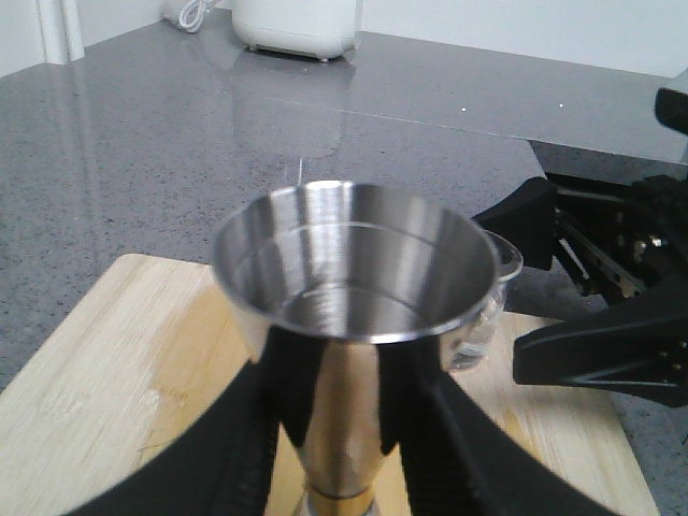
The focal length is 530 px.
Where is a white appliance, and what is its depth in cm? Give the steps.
Location: (320, 29)
Edges: (235, 30), (359, 30)
Apparent size = 359 − 235 = 124 px
Physical size ≈ 20.3 cm
Distance = focal length × physical size / apparent size = 530 × 20.3 / 124 = 86.8 cm
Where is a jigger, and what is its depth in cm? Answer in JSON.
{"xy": [355, 284], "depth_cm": 11.4}
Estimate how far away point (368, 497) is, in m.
0.115
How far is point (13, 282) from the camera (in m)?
0.311
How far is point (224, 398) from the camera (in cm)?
9.0
